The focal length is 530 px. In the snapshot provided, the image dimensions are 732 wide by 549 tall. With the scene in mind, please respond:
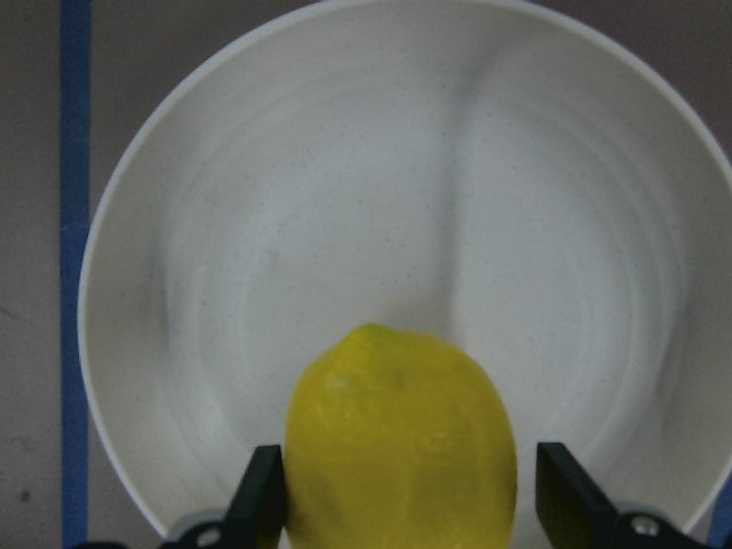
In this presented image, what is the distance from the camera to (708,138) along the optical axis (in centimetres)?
14.1

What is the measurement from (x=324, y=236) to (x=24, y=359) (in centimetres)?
11.8

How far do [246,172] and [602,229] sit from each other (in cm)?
11.2

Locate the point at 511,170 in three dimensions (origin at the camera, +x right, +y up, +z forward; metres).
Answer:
(0.044, 0.032, 0.165)

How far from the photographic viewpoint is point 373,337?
0.464 ft

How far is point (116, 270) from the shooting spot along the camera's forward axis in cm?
16.0

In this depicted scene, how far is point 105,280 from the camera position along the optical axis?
0.16m

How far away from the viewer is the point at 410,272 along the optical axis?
0.17 m

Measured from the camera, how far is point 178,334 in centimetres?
17.8

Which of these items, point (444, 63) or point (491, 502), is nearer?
point (491, 502)

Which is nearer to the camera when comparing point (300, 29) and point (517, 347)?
point (300, 29)

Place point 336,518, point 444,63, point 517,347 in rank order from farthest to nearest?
point 517,347 → point 444,63 → point 336,518

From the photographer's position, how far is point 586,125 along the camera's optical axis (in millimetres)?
155

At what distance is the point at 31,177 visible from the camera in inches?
6.97

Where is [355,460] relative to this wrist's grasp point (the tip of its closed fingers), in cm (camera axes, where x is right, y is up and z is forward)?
(-1.5, 1.2, -3.0)

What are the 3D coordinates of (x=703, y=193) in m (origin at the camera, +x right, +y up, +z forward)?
(0.094, 0.023, 0.149)

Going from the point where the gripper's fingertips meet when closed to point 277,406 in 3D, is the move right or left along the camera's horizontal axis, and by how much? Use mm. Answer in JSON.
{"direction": "left", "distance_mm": 43}

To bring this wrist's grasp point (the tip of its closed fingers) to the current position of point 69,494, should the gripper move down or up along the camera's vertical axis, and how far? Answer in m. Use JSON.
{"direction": "down", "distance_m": 0.025}

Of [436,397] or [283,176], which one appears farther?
[283,176]

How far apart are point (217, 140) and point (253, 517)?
10.5cm

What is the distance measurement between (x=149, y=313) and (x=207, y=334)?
20mm

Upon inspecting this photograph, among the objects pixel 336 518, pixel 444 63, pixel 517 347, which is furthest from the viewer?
pixel 517 347

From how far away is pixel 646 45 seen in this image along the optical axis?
0.16 m

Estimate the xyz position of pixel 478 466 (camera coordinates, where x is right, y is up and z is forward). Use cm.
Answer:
(2.7, -4.7, 13.1)

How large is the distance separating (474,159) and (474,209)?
0.051ft

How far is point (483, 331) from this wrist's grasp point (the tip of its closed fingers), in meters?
0.05

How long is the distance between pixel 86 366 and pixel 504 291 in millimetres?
131
